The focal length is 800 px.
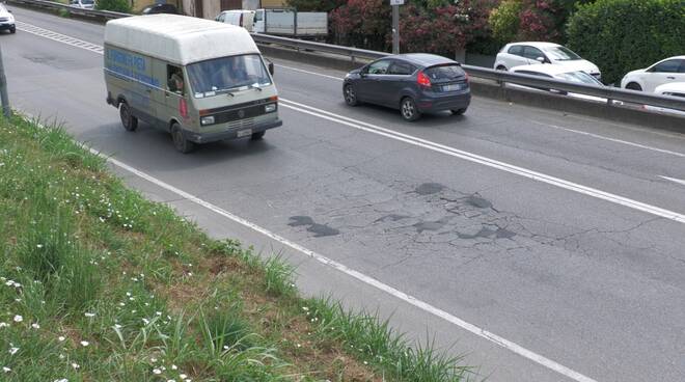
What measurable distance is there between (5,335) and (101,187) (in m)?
5.88

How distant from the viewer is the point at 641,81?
73.9 feet

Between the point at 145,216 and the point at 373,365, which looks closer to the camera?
the point at 373,365

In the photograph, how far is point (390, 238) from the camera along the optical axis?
10.9 m

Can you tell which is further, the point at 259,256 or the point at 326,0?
the point at 326,0

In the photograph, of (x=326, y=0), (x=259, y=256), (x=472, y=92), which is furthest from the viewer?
(x=326, y=0)

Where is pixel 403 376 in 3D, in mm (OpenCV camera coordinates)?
(457, 1394, 6004)

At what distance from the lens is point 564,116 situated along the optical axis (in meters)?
19.2

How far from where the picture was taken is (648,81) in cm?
2231

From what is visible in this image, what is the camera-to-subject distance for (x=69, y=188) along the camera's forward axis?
31.5ft

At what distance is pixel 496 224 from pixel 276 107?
6308 millimetres

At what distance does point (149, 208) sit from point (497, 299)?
4.55 m

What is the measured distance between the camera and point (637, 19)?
27719 mm

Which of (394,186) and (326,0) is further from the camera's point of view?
(326,0)

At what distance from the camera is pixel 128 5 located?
1913 inches

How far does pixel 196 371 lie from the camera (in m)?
5.35

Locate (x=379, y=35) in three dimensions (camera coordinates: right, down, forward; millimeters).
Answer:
(1848, -7784, 40031)

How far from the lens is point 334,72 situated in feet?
89.7

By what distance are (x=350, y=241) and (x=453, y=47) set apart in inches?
1008

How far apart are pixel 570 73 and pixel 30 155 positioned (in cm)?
1510

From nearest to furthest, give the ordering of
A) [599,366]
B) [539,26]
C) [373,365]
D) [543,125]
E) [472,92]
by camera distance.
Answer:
1. [373,365]
2. [599,366]
3. [543,125]
4. [472,92]
5. [539,26]

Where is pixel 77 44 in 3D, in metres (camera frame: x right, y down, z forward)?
(-11.19, -6.20, 33.69)

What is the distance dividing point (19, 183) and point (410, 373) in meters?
5.21
